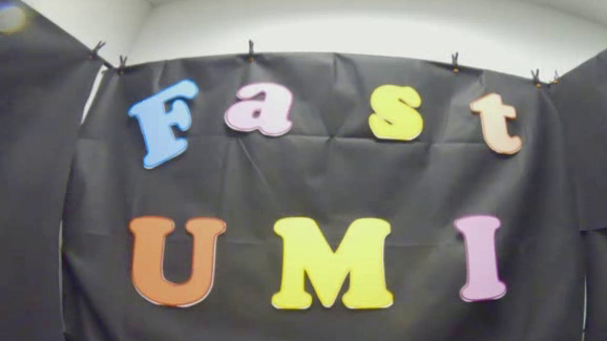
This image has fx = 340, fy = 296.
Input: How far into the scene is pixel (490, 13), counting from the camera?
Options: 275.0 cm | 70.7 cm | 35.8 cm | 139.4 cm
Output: 139.4 cm
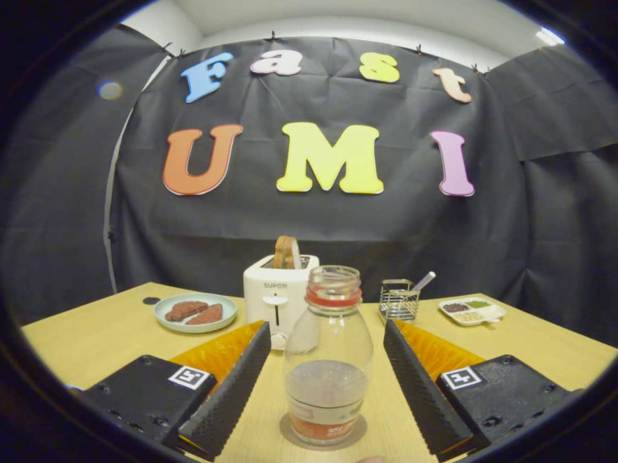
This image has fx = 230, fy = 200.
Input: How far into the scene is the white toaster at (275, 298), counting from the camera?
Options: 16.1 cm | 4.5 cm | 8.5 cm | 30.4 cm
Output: 30.4 cm
